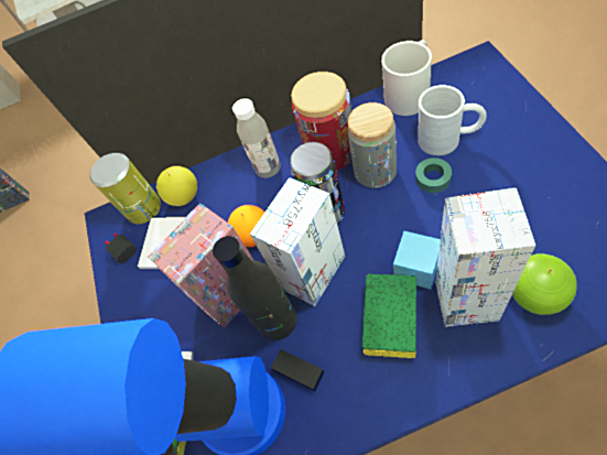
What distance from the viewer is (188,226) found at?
2.008ft

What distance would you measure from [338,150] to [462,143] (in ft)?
0.687

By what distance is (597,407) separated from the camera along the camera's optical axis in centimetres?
113.9

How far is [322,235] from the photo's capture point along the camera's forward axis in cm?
62.2

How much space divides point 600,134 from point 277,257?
1359 mm

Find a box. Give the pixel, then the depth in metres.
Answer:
(198, 262), 0.583 metres

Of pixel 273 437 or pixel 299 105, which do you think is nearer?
pixel 273 437

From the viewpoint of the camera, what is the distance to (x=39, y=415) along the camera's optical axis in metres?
0.289

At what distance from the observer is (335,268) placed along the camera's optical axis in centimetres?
71.9

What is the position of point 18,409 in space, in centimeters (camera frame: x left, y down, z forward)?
(17.2, 10.9, 29.1)

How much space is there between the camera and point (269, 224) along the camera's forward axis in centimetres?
58.3

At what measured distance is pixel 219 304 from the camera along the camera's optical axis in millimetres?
670

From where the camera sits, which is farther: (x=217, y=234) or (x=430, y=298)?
(x=430, y=298)

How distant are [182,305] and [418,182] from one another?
41.8 cm

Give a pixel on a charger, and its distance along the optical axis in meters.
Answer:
(120, 248), 0.793 meters

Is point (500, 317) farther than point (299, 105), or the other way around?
point (299, 105)

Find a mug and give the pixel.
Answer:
(445, 128)

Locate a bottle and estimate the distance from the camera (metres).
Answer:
(255, 290), 0.560 metres

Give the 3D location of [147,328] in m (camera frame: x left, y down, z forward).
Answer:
(0.103, 0.066, 0.317)

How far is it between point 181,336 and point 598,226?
0.626 metres

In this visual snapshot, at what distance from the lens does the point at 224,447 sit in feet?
1.963
